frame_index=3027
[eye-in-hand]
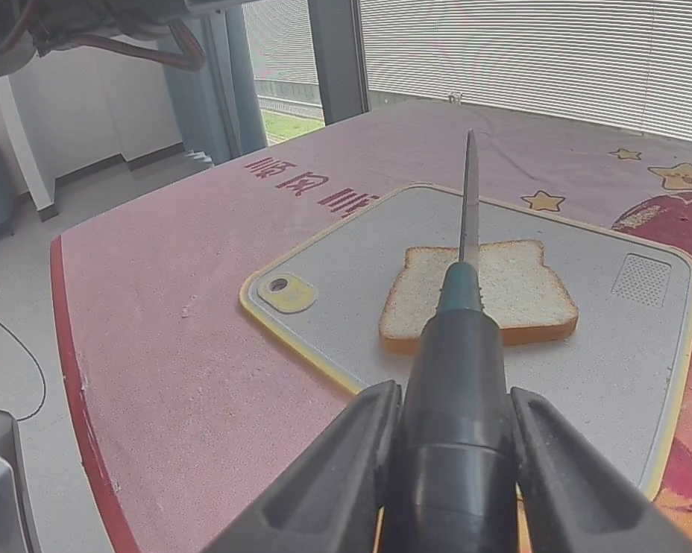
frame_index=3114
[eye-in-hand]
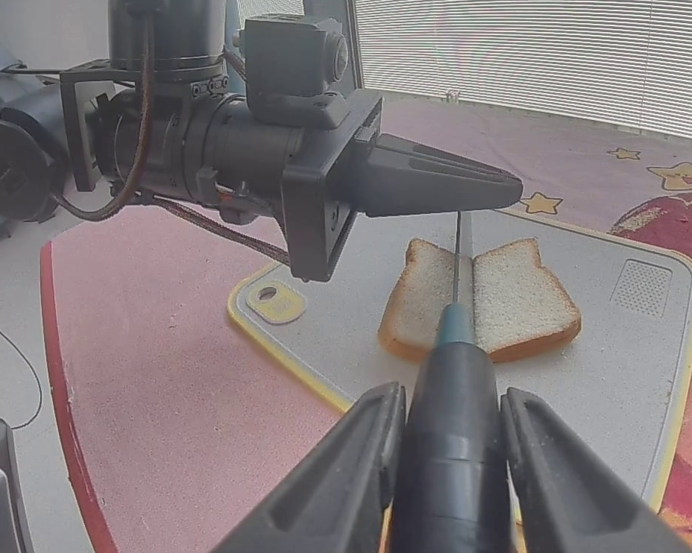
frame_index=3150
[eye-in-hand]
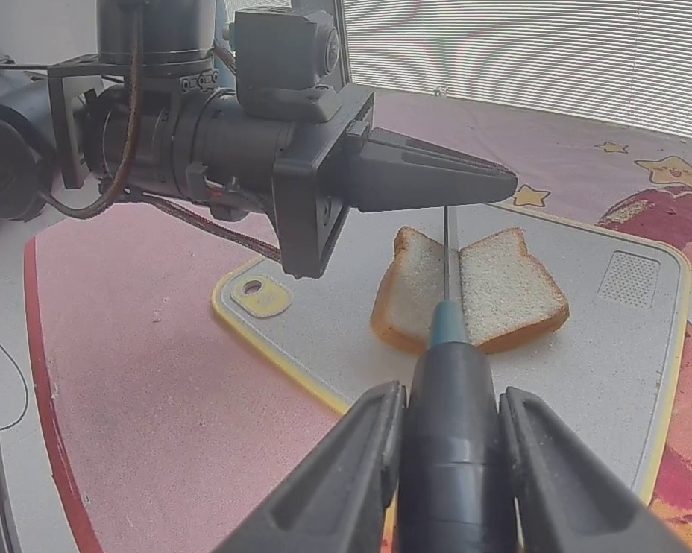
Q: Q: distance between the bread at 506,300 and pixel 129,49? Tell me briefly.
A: Roughly 0.202 m in a straight line.
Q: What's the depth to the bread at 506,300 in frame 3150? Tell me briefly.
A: About 0.174 m from the camera.
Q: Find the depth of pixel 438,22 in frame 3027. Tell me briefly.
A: Roughly 0.955 m from the viewpoint.
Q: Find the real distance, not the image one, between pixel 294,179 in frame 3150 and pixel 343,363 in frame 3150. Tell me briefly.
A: About 0.101 m apart.
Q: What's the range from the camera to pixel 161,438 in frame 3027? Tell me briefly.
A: The depth is 0.189 m.
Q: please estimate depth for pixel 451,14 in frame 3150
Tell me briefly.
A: Looks like 0.868 m.
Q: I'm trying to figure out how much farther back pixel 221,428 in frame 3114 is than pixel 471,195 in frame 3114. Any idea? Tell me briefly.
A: 0.027 m, approximately.
